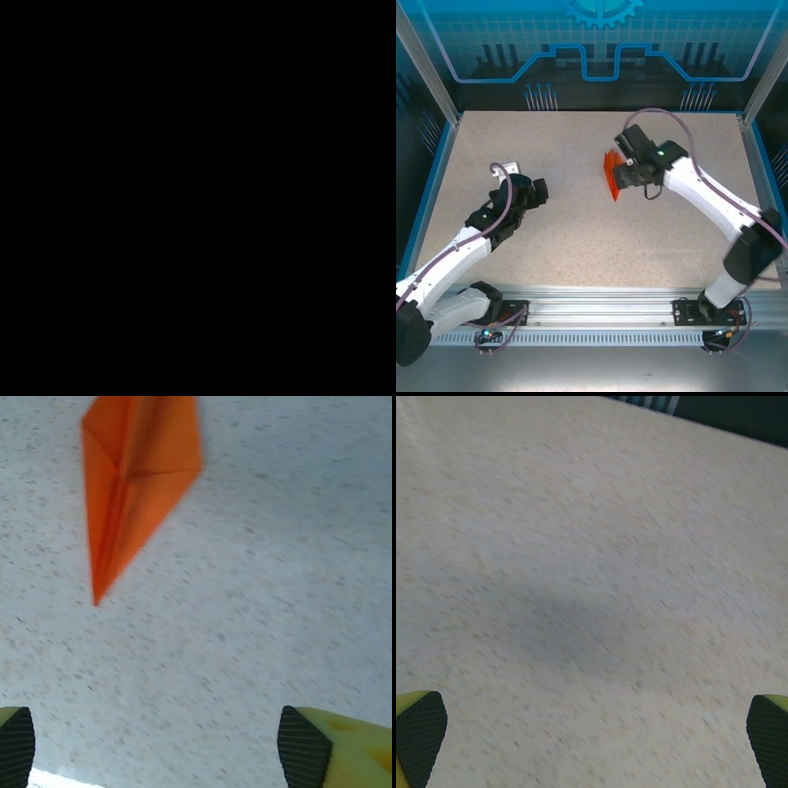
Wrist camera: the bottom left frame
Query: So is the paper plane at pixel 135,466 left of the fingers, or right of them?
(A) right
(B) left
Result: B
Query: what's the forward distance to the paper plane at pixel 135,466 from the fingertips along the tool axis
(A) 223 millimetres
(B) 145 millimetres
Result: A
